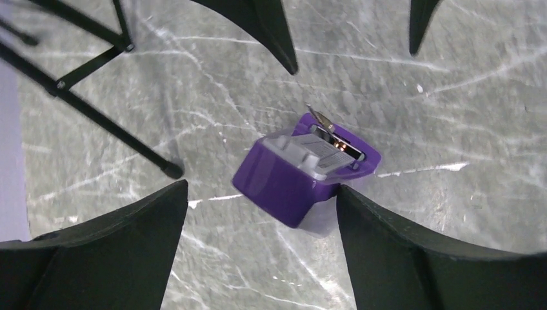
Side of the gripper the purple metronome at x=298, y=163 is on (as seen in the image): right
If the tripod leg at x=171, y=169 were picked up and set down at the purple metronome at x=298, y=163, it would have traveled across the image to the right.
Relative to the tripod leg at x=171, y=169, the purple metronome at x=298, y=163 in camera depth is closer.
